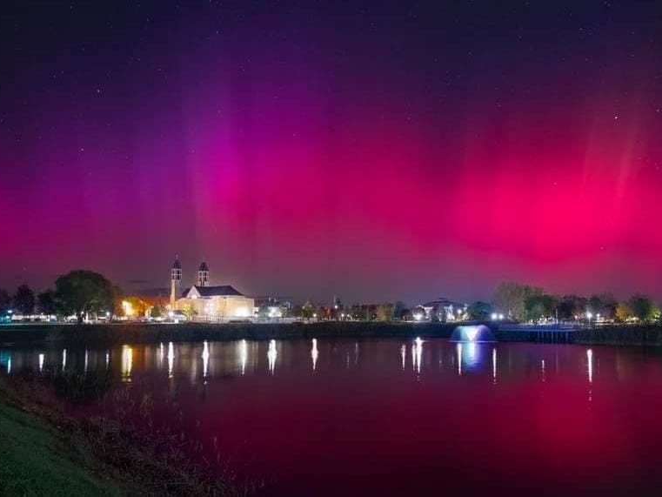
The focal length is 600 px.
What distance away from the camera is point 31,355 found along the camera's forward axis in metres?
76.6

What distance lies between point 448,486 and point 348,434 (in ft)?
34.4

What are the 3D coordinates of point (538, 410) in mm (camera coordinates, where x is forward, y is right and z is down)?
(44104, 15418, 12058)

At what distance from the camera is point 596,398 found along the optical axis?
4964 centimetres

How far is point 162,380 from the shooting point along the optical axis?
184 feet

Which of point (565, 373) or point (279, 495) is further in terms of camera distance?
point (565, 373)

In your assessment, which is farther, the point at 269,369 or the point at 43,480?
the point at 269,369

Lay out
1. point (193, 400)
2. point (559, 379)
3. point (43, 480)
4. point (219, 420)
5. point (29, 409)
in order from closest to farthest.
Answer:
point (43, 480) → point (29, 409) → point (219, 420) → point (193, 400) → point (559, 379)

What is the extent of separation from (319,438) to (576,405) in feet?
76.1

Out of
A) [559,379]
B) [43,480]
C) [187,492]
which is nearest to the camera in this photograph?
[43,480]

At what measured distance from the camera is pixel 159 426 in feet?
116

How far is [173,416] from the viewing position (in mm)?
39062

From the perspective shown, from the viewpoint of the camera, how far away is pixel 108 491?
17.4 m

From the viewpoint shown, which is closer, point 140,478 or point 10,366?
point 140,478

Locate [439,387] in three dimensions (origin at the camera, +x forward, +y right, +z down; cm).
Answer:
(5528, 1011, 1295)

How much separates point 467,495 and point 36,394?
2797 centimetres

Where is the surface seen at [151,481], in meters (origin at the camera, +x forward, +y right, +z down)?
(22.16, -6.58, 8.58)

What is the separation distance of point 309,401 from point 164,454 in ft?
68.9

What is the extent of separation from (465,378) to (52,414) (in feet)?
143

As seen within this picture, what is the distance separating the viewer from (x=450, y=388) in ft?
180

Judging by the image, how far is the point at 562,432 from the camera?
36785 millimetres

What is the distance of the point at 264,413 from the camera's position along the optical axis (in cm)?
4182

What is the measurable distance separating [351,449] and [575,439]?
1363 centimetres
